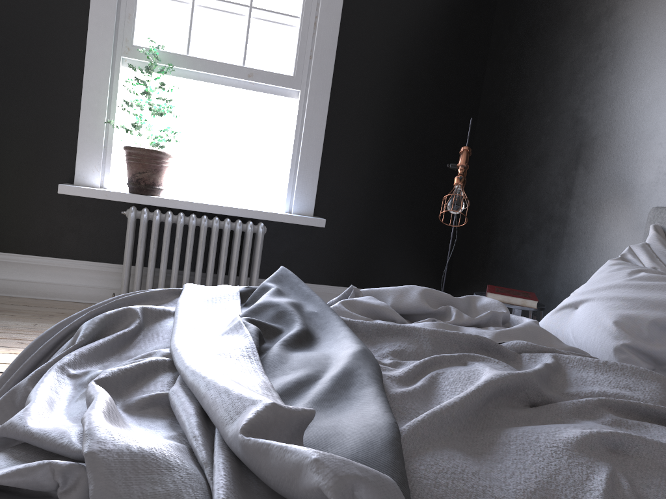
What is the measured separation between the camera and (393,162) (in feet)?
16.4

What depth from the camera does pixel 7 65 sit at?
165 inches

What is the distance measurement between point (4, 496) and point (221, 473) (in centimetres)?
31

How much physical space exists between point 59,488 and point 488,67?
197 inches

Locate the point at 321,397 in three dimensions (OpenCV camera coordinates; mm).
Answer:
(-24, 286, 1203)

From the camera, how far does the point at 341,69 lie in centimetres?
478

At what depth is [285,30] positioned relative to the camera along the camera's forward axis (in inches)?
179

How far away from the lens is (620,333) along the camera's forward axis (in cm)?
220

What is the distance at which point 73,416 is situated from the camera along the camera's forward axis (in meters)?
1.15

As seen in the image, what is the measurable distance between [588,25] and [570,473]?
3.55 metres

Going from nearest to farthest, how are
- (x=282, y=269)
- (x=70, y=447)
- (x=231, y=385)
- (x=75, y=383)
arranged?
(x=70, y=447) < (x=231, y=385) < (x=75, y=383) < (x=282, y=269)

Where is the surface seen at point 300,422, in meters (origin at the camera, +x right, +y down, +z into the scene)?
(-0.05, 0.27, 0.95)

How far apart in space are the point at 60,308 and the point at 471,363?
3.55 meters

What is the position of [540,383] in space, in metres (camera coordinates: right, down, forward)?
(0.56, 0.33, 1.56)

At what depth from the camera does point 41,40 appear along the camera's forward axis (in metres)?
4.23

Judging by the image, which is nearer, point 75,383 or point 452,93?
point 75,383

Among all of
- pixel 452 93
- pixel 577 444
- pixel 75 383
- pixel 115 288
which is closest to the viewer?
pixel 577 444

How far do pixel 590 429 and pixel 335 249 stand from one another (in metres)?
3.80

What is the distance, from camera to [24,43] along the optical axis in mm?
4201

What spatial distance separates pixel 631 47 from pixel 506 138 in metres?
1.32

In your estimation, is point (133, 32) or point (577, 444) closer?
point (577, 444)

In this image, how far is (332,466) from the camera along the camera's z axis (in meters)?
0.78

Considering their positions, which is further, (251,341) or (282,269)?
(282,269)
